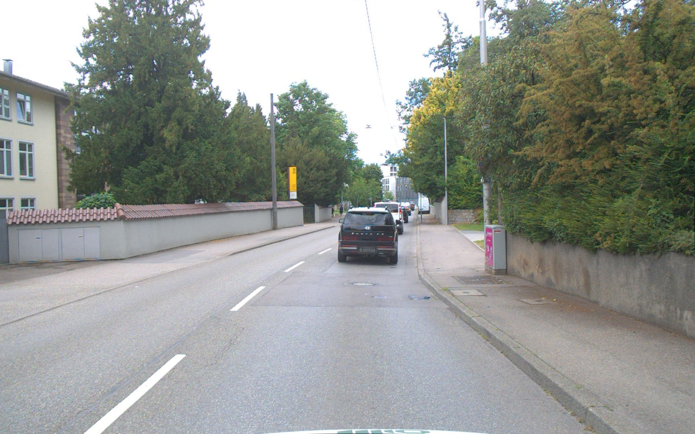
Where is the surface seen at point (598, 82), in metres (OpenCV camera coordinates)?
(3.53, -1.80, 8.41)

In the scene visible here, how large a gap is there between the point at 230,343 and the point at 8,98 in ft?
101

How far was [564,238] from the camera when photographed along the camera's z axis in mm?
9987

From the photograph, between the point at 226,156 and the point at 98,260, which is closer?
the point at 98,260

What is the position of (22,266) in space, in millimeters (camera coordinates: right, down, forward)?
(-10801, 1659, 19082)

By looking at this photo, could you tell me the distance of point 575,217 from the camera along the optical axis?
30.0 feet

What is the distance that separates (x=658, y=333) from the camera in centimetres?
682

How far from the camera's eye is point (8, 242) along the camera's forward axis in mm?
19307

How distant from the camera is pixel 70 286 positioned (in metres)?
14.2

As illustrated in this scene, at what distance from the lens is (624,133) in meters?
8.12

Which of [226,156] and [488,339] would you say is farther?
[226,156]

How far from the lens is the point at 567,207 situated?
381 inches

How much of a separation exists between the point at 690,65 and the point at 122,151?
25.4 meters

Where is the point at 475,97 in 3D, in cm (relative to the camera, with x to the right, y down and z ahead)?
(260, -235, 1248)

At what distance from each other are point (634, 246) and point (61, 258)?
58.6 ft

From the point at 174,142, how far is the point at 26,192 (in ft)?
39.3

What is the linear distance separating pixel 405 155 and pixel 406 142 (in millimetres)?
3685

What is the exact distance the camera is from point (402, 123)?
55.2m

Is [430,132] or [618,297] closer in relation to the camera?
[618,297]

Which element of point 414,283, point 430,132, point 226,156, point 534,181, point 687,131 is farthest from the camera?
point 430,132

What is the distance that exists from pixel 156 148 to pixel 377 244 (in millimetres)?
15602

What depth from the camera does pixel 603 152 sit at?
27.4ft

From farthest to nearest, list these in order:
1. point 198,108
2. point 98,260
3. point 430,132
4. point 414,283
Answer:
point 430,132 → point 198,108 → point 98,260 → point 414,283
